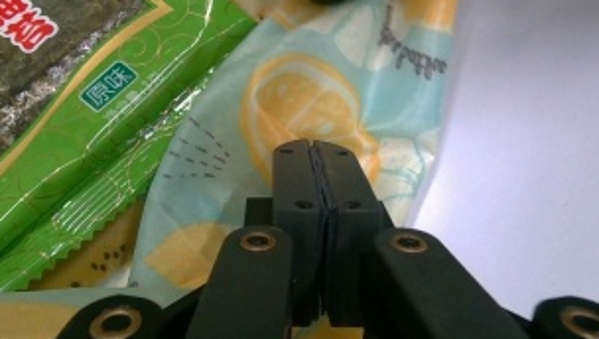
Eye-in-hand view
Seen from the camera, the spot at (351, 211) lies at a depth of 7.4 centimeters.
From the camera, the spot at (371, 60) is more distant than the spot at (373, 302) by 2.6 centimeters.
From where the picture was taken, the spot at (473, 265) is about 11.9 centimeters away.
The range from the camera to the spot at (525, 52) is 14.2 centimeters.
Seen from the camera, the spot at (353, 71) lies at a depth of 9.6 centimeters.
